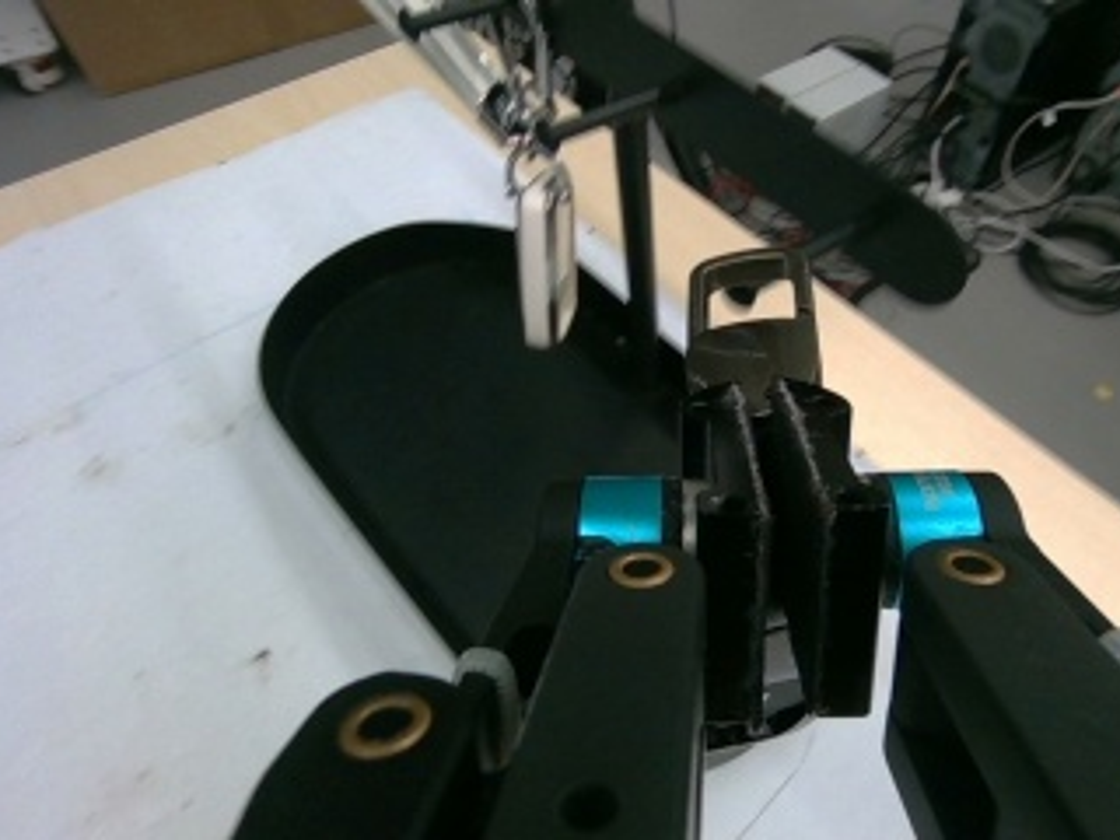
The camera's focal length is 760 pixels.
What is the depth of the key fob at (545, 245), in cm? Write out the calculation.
Physical size ≈ 6.5 cm
Endpoints: (542, 170), (550, 344)
Size in the image = √((550 − 542)² + (344 − 170)²) = 174 px
Distance = focal length × physical size ÷ size in the image = 760 × 6.5 ÷ 174 = 28.4 cm
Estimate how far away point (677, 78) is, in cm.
19.5
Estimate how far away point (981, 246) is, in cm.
136.2
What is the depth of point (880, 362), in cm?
40.8
